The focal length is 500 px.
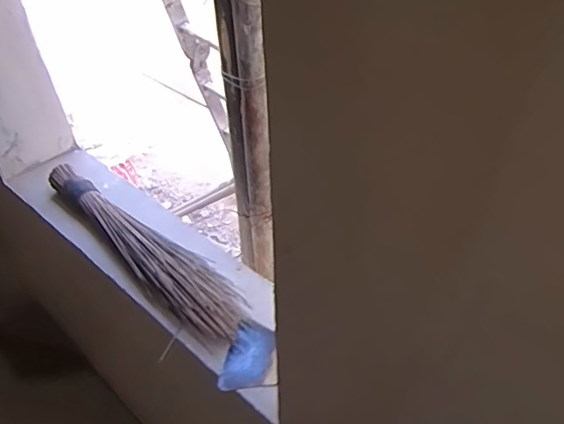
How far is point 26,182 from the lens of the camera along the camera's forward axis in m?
1.009

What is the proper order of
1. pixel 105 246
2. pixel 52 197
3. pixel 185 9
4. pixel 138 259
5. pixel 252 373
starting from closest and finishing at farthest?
pixel 252 373 → pixel 138 259 → pixel 105 246 → pixel 52 197 → pixel 185 9

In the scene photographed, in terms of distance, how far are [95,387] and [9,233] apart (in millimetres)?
593

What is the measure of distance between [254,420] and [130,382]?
446 mm

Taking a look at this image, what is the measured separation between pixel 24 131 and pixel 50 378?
98.0cm

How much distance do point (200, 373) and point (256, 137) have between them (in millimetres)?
1189

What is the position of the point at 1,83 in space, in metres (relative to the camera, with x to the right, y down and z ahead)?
(-0.589, -0.269, 1.041)

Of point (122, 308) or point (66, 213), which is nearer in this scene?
point (66, 213)

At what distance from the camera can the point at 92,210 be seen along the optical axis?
914mm

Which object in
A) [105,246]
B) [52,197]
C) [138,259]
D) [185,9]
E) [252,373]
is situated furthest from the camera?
[185,9]

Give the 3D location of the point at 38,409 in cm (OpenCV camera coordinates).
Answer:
(-81.8, 66.2, 166.2)

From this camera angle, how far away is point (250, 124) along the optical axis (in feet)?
2.425

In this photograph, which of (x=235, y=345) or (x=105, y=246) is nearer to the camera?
(x=235, y=345)

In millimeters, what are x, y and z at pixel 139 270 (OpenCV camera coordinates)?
(-235, 96, 818)

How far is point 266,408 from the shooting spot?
26.57 inches

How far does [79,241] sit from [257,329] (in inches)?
15.35

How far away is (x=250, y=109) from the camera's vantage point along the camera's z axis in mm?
722

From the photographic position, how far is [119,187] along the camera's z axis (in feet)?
3.325

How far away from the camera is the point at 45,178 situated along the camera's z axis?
3.281 feet

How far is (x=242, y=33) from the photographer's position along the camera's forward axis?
652 millimetres

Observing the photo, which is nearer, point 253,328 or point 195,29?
point 253,328

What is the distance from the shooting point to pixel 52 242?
1.640 m

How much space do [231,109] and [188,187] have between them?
6.466 ft
